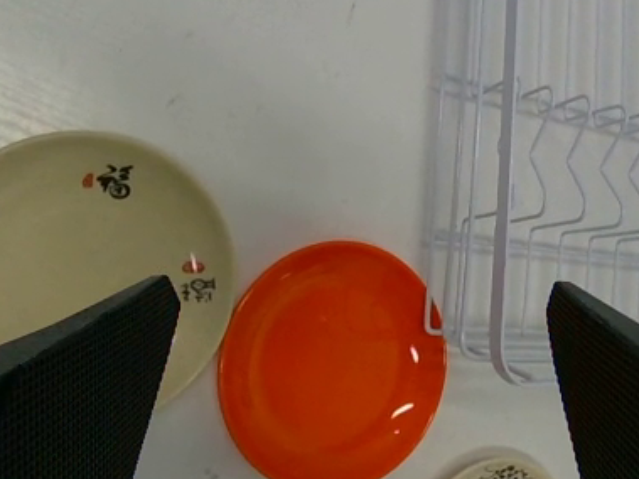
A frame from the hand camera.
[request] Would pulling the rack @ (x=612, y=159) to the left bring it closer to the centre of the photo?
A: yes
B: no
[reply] A
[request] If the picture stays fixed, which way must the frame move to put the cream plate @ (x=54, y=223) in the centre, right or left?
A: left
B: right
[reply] A
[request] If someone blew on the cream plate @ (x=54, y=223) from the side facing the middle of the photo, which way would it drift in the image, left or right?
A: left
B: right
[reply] A
